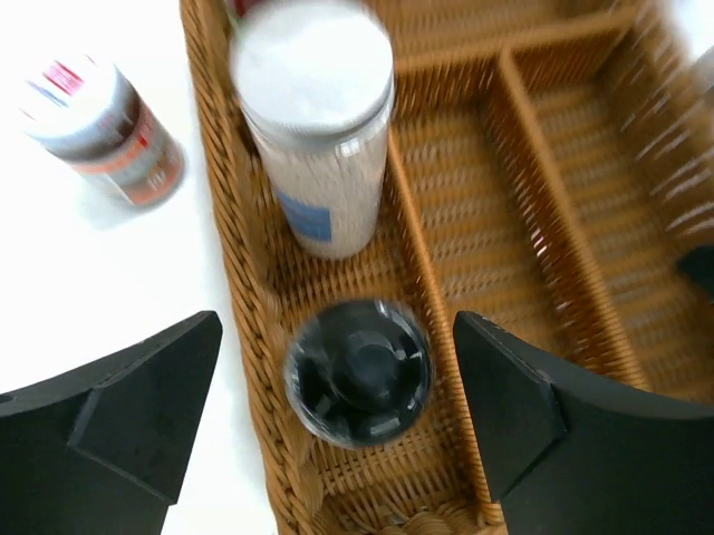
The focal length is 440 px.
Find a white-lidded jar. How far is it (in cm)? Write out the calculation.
Position in the image: (314, 60)
Edges: (251, 129), (387, 129)
Size in the image = 387 - 251 = 136 px
Real size: about 5.2 cm
Depth = focal length * real size / size in the image = 440 * 5.2 / 136 = 16.8 cm
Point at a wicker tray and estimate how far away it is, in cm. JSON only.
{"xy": [549, 190], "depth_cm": 25.1}
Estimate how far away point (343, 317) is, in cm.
16.8
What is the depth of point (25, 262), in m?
0.302
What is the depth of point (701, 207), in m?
0.261
